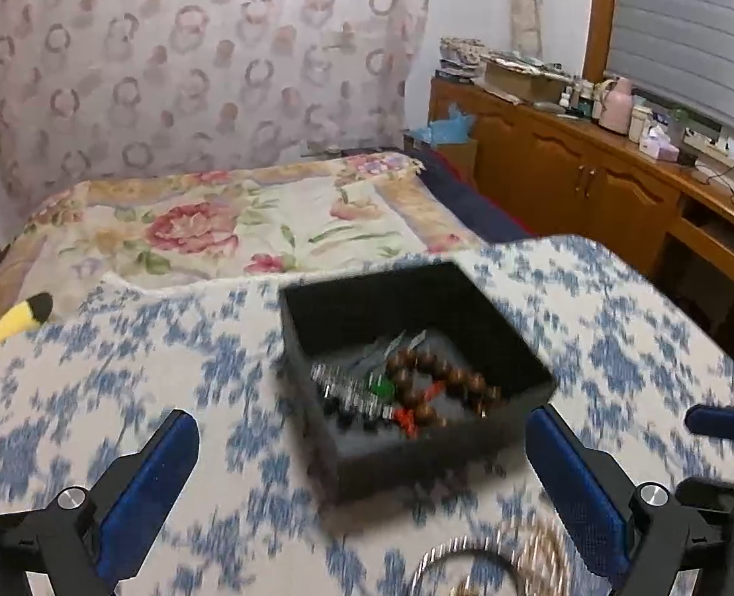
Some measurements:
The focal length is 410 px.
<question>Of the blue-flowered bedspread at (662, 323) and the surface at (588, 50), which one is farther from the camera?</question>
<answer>The surface at (588, 50).</answer>
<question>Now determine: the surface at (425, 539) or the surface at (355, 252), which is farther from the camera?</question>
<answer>The surface at (355, 252).</answer>
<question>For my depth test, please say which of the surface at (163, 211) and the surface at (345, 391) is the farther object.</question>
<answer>The surface at (163, 211).</answer>
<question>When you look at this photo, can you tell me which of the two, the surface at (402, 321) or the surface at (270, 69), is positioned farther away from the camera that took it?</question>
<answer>The surface at (270, 69).</answer>
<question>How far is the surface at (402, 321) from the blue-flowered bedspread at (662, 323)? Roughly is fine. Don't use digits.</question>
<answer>Two hundred eighty millimetres.</answer>
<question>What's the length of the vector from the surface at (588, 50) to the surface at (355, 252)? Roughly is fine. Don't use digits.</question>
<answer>One thousand six hundred fifty-six millimetres.</answer>
